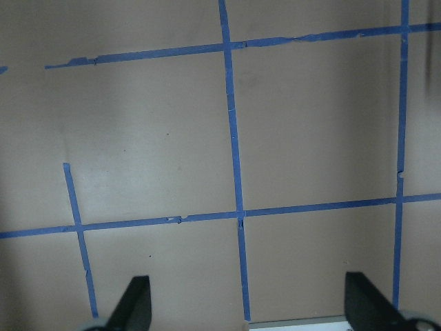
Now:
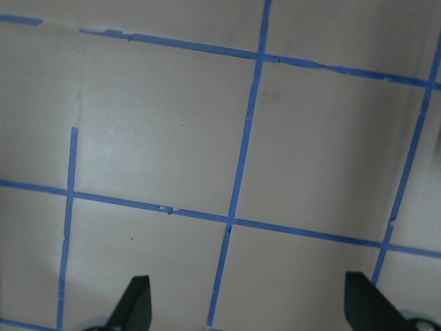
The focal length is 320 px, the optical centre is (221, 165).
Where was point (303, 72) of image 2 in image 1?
[273, 50]
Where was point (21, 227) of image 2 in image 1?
[42, 272]
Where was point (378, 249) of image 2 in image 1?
[394, 204]
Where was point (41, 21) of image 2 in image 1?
[6, 68]
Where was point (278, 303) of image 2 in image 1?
[308, 282]
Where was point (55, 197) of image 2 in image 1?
[66, 235]
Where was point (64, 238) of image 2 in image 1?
[85, 272]
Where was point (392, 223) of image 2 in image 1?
[401, 175]
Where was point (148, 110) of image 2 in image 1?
[132, 128]
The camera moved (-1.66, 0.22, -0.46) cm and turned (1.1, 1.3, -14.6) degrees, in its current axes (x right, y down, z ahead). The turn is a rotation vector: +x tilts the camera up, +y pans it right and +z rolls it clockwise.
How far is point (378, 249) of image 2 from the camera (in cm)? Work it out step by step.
In image 1: (394, 204)
Lens distortion: small
Corrected for the turn = (394, 204) rotated by (-1.1, -1.3, 14.6) degrees = (369, 251)
Shift in x = 369 − 378 = -9 px, too small to triangulate
Depth ≈ 49.1 cm
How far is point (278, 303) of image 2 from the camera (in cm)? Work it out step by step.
In image 1: (308, 282)
Lens distortion: small
Corrected for the turn = (308, 282) rotated by (-1.1, -1.3, 14.6) degrees = (268, 306)
Shift in x = 268 − 278 = -10 px
Pixels from centre = 268 − 221 = 47 px
Depth = (focal length × move right − pixels from centre × move ahead) / shift = (320 × (-1.66) − 47 × (-0.46)) / (-10) = (-531.2 − (-21.62)) / (-10) = -509.58 / (-10) = 51.0 cm
